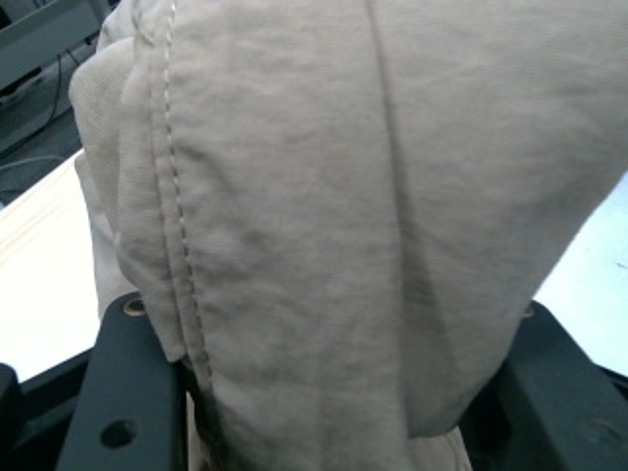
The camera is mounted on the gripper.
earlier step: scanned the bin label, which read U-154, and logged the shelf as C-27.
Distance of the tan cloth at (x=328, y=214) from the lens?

57 mm

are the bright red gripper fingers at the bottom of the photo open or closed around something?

they're black, not red, and they're around the fabric.

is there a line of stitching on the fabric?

yes, a line of stitching runs down its left side.

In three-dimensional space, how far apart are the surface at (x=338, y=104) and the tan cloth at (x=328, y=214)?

14 mm

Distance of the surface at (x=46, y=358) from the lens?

276 mm

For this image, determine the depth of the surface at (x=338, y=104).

56 mm

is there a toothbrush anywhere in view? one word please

no

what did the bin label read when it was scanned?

it read U-154

